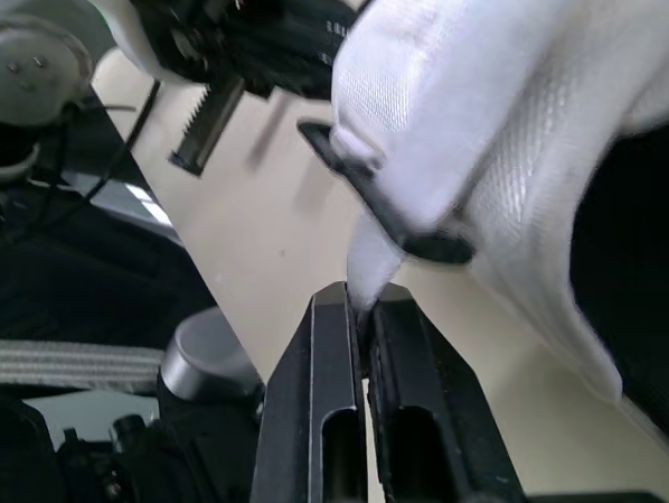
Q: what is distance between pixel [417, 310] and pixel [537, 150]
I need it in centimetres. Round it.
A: 3 centimetres
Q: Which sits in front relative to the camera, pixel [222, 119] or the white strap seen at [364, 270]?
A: The white strap seen at [364, 270]
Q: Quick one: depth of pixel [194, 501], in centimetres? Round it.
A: 26 centimetres
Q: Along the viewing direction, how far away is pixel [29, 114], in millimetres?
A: 219 millimetres
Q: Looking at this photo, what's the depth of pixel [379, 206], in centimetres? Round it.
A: 7 centimetres
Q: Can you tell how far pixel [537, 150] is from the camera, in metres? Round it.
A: 0.06 metres
